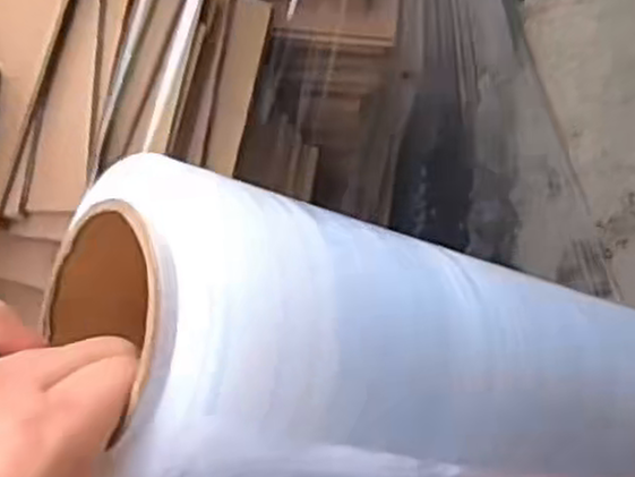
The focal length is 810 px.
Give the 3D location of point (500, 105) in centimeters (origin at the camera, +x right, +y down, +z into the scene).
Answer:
(30.1, -20.8, 134.4)

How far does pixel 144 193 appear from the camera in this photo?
0.860ft

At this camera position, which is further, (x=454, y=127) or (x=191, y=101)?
(x=454, y=127)

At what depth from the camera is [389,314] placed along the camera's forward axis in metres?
0.278

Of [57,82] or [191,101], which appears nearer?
[57,82]

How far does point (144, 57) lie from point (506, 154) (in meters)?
0.933

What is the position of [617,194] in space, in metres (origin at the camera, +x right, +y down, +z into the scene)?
(0.481, -0.067, 1.286)

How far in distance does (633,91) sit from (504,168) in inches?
9.10

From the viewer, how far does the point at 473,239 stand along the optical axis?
4.448 feet

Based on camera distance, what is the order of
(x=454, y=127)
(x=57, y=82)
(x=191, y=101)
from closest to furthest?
(x=57, y=82) < (x=191, y=101) < (x=454, y=127)

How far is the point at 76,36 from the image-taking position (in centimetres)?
49.2

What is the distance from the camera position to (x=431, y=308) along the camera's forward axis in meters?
0.293

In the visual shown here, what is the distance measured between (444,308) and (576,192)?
43.06 inches

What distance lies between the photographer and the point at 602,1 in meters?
1.429

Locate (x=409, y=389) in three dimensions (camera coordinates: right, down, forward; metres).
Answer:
(0.033, 0.054, 0.283)

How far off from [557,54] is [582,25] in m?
0.093

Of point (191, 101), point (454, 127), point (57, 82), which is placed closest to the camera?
point (57, 82)

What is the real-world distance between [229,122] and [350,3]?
0.458 feet

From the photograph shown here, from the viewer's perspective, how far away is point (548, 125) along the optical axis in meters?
1.333

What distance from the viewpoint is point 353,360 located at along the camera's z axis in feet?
0.873

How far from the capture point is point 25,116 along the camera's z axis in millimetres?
463

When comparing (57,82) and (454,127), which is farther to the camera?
(454,127)

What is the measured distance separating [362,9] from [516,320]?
372 millimetres
